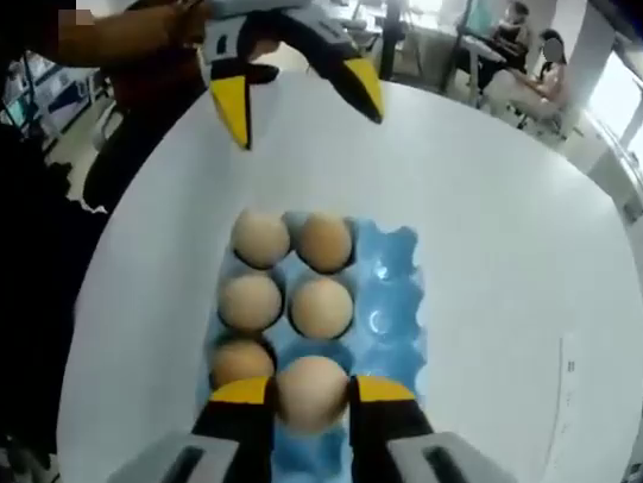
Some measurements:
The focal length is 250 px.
Q: How far is the blue egg tray at [378, 356] located from the tan egg at [250, 299]?
A: The distance from the blue egg tray at [378, 356] to the tan egg at [250, 299] is 8.9 centimetres.
Q: Tell me how wide the tan egg at [250, 299] is.
A: Side to side, the width of the tan egg at [250, 299] is about 3.9 centimetres.
Q: Depth to the blue egg tray, please.
A: Judging by eye, the blue egg tray is 15.1 centimetres from the camera.
